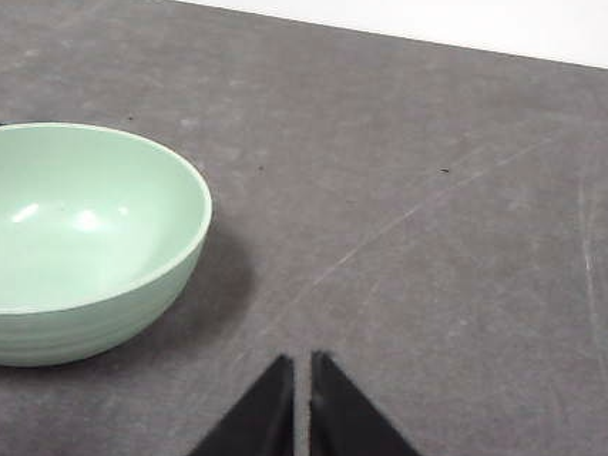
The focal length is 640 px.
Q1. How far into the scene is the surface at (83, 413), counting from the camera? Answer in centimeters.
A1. 25.1 centimeters.

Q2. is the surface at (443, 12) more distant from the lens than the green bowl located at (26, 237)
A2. Yep.

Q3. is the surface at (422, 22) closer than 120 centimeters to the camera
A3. Yep.

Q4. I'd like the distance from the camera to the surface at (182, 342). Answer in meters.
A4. 0.289 meters.

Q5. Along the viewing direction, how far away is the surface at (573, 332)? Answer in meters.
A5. 0.327 meters.

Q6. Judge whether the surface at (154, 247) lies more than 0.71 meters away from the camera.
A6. Nope.

